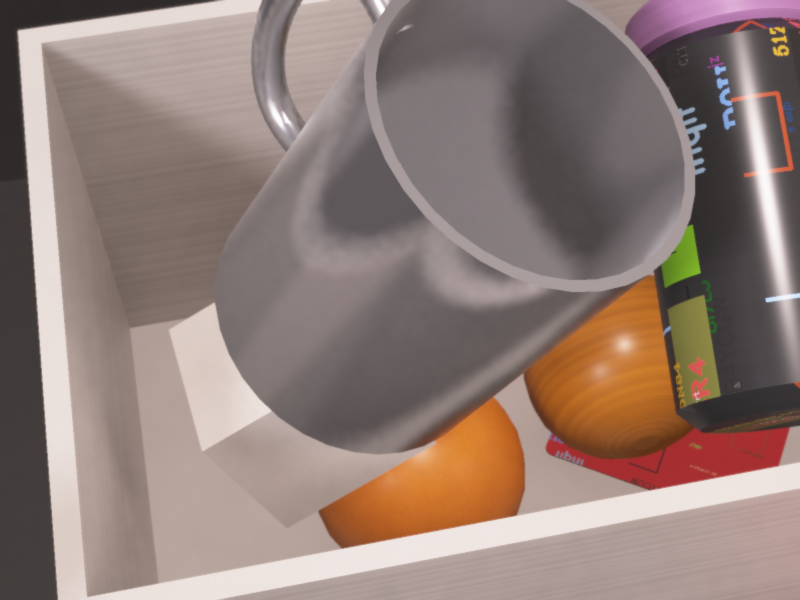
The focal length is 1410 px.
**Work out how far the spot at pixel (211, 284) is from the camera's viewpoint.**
about 56.7cm

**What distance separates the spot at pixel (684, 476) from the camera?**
about 54.1cm

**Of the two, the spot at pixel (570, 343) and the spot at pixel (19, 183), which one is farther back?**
the spot at pixel (19, 183)

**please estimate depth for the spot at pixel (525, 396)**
about 56.2cm

